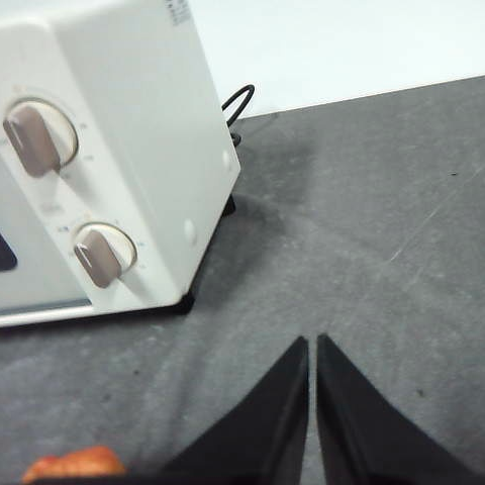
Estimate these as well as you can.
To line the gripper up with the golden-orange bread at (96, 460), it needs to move 3.9 in to the left.
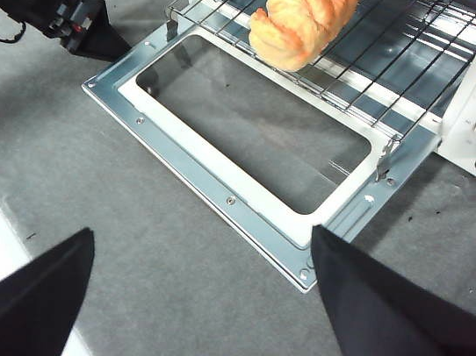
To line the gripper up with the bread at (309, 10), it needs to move 3.1 in to the right.
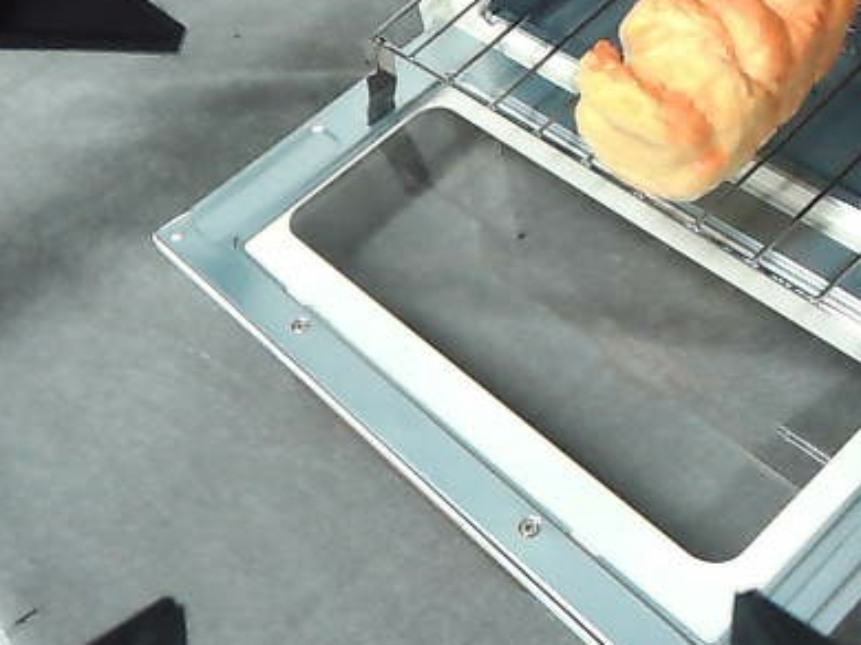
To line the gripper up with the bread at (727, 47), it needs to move 3.1 in to the right.
